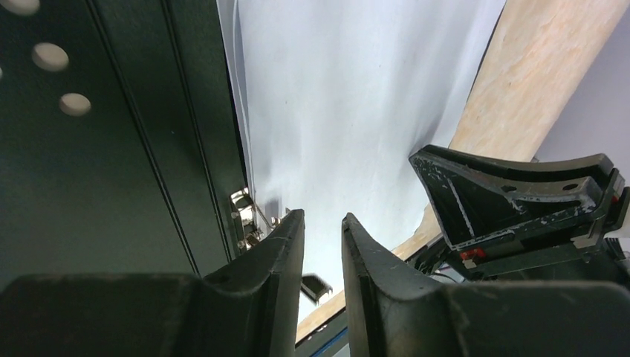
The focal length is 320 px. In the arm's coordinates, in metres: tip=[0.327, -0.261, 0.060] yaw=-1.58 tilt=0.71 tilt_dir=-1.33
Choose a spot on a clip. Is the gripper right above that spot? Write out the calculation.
Clip: at (249, 216)
Spot straight below the gripper: (271, 175)
Offset right in the image ≈ -0.017 m
Offset up in the image ≈ -0.022 m
Image right, in the arm's axes = (cos(yaw), sin(yaw)) = (cos(-1.58), sin(-1.58)) = (-0.009, -1.000)
Image up, in the arm's axes = (-sin(yaw), cos(yaw)) = (1.000, -0.009)
Move = offset right · image right + offset up · image up = -0.017 · (-0.009, -1.000) + (-0.022) · (1.000, -0.009) = (-0.022, 0.017) m
New position = tip + move = (0.327, -0.261) + (-0.022, 0.017) = (0.305, -0.244) m
Distance to move = √((-0.022)² + 0.017²) = 0.028 m
Lined up (within 0.02 m)? 0.028 ≥ 0.02, so no
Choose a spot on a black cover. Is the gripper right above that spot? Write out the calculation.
Black cover: at (111, 163)
Spot straight below the gripper: (271, 175)
Offset right in the image ≈ -0.064 m
Offset up in the image ≈ 0.039 m
Image right, in the arm's axes = (cos(yaw), sin(yaw)) = (cos(-1.58), sin(-1.58)) = (-0.009, -1.000)
Image up, in the arm's axes = (-sin(yaw), cos(yaw)) = (1.000, -0.009)
Move = offset right · image right + offset up · image up = -0.064 · (-0.009, -1.000) + 0.039 · (1.000, -0.009) = (0.040, 0.064) m
New position = tip + move = (0.327, -0.261) + (0.040, 0.064) = (0.367, -0.197) m
Distance to move = √(0.040² + 0.064²) = 0.075 m
Lined up (within 0.02 m)? 0.075 ≥ 0.02, so no
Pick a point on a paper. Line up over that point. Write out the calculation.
Paper: at (349, 97)
Spot straight below the gripper: (271, 175)
Offset right in the image ≈ 0.055 m
Offset up in the image ≈ 0.029 m
Image right, in the arm's axes = (cos(yaw), sin(yaw)) = (cos(-1.58), sin(-1.58)) = (-0.009, -1.000)
Image up, in the arm's axes = (-sin(yaw), cos(yaw)) = (1.000, -0.009)
Move = offset right · image right + offset up · image up = 0.055 · (-0.009, -1.000) + 0.029 · (1.000, -0.009) = (0.029, -0.055) m
New position = tip + move = (0.327, -0.261) + (0.029, -0.055) = (0.356, -0.316) m
Distance to move = √(0.029² + (-0.055)²) = 0.062 m
Lined up before the move (within 0.02 m)? 0.062 ≥ 0.02, so no
